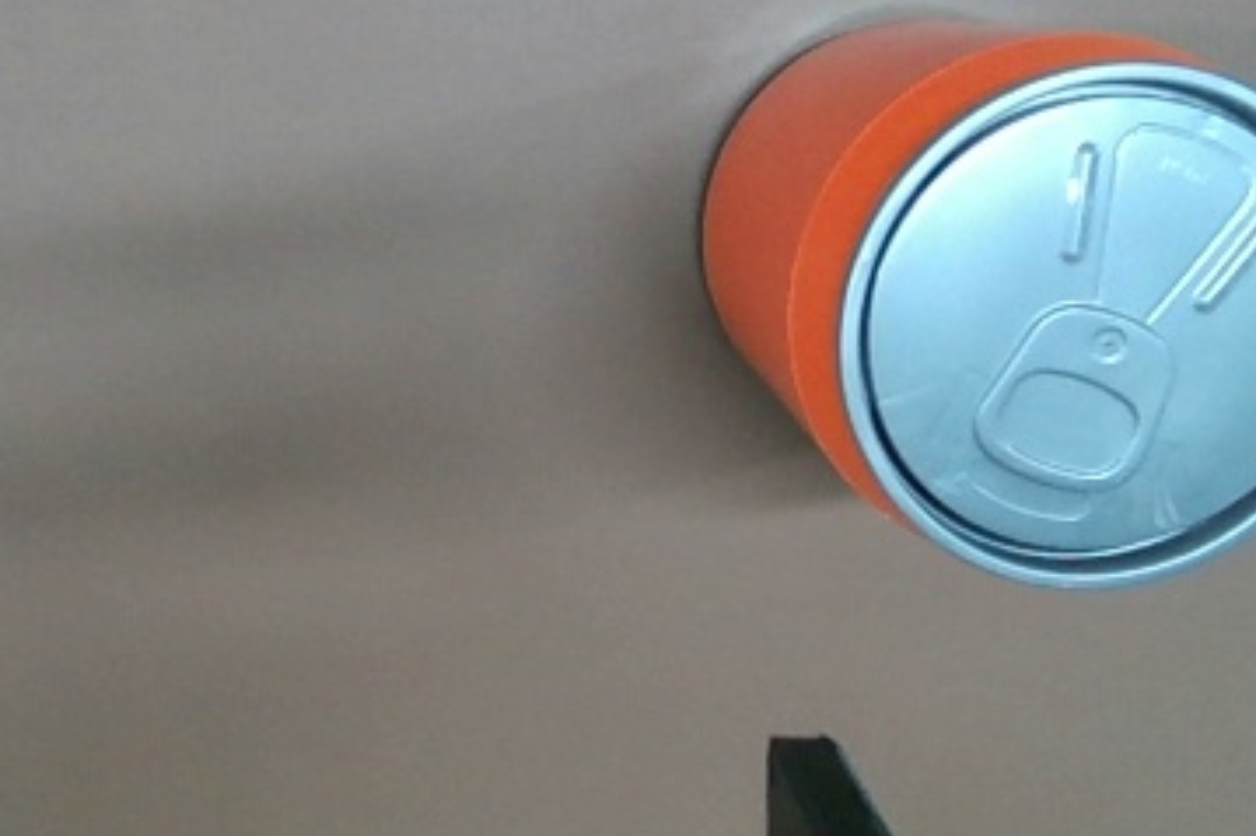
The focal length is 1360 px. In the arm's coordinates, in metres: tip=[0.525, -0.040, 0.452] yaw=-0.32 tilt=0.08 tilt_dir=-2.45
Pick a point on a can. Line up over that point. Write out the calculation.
Can: at (1054, 278)
Spot straight below the gripper: (468, 214)
Error right in the image ≈ 0.186 m
Error up in the image ≈ 0.009 m (as if seen from straight overhead; perspective puts the point's pixel below the landing spot)
Image right, in the arm's axes = (cos(yaw), sin(yaw)) = (cos(-0.32), sin(-0.32)) = (0.949, -0.315)
Image up, in the arm's axes = (-sin(yaw), cos(yaw)) = (0.315, 0.949)
Move = error right × image right + error up × image up = 0.186 × (0.949, -0.315) + 0.009 × (0.315, 0.949) = (0.179, -0.050) m
Target = tip + move = (0.525, -0.040) + (0.179, -0.050) = (0.704, -0.090) m
Length of the move = √(0.179² + (-0.050)²) = 0.186 m
Lined up before the move (within 0.02 m)? 0.186 ≥ 0.02, so no
